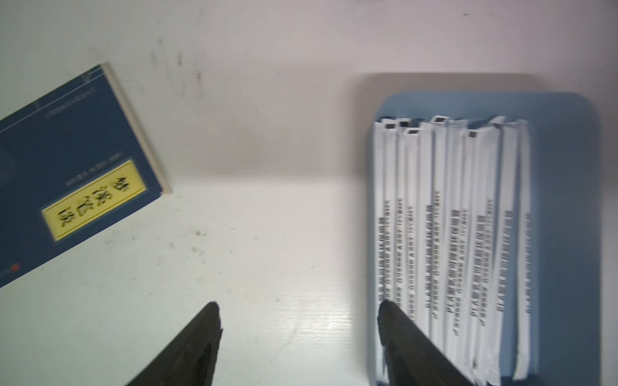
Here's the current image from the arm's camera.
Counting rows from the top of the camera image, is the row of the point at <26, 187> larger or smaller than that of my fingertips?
smaller
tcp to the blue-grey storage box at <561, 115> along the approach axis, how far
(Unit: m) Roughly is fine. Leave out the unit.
0.13
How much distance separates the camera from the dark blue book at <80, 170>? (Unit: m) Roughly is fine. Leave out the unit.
0.20
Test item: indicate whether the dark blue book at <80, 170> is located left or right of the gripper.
left
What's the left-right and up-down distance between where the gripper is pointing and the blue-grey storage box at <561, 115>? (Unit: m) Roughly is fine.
0.22 right and 0.06 up
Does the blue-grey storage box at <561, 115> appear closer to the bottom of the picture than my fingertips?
no
